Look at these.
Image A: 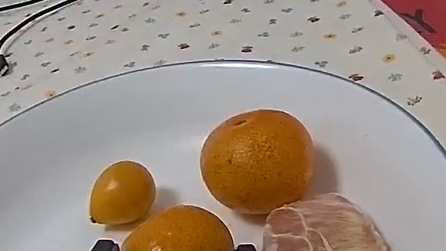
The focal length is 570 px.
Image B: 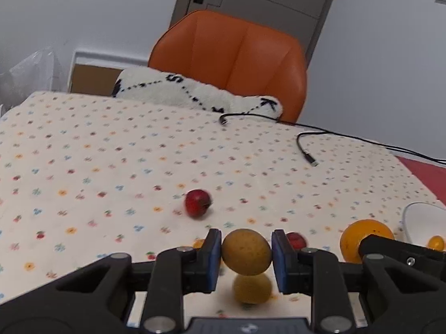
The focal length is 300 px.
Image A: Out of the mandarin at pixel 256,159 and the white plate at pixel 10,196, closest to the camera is the mandarin.
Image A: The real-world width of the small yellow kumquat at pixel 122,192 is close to 1.0 inches.
